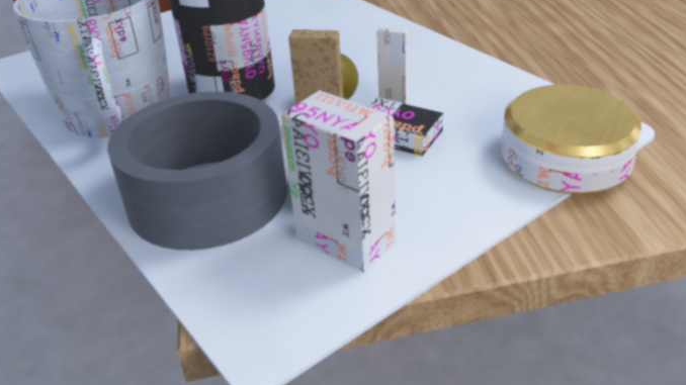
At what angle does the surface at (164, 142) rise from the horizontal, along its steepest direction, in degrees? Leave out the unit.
90
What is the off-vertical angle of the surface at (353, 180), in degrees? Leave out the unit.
0
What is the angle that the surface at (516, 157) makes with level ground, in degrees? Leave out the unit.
90
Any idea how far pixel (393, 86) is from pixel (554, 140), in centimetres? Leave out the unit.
13
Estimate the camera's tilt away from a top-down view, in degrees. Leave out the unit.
53
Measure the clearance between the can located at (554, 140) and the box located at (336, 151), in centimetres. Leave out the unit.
10
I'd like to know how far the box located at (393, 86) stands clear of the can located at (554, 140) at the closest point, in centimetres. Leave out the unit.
8
